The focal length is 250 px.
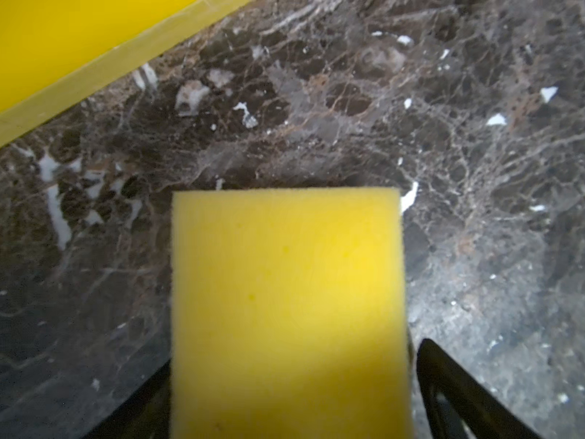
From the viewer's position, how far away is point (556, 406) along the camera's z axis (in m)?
0.096

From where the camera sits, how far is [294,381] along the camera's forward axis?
6.9 cm

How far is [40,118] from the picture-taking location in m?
0.111

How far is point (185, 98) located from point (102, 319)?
93 millimetres

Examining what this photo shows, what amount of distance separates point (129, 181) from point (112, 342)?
62 millimetres

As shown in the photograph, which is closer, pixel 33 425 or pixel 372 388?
pixel 372 388

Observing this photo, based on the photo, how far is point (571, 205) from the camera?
10.1cm

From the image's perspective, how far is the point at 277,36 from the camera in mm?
112

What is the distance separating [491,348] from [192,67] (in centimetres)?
17.2

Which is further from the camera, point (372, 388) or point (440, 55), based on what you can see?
point (440, 55)

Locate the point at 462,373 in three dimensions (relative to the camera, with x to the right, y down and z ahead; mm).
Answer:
(51, 43, 71)

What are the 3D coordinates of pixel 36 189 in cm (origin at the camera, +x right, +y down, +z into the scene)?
(-10.9, -1.2, 11.2)

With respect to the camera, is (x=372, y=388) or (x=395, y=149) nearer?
(x=372, y=388)

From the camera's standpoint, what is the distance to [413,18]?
0.361 feet

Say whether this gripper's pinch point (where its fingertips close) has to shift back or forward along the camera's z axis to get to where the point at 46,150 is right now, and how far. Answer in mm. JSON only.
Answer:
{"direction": "forward", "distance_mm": 17}

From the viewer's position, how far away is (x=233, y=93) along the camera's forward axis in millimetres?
111

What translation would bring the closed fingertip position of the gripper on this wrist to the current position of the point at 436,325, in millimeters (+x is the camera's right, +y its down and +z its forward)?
(55, -7, 5)

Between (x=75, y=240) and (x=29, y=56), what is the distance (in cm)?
7.1

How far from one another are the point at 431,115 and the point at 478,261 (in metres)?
0.063

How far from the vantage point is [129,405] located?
0.069 meters

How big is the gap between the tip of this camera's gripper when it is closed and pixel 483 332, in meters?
0.075

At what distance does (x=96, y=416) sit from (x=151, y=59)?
0.141 meters

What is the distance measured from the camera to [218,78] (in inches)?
4.41

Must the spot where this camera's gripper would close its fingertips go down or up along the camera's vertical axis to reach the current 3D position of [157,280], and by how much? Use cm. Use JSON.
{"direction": "up", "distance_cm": 2.5}

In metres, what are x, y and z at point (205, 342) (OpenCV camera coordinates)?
(-0.023, 0.031, 0.070)
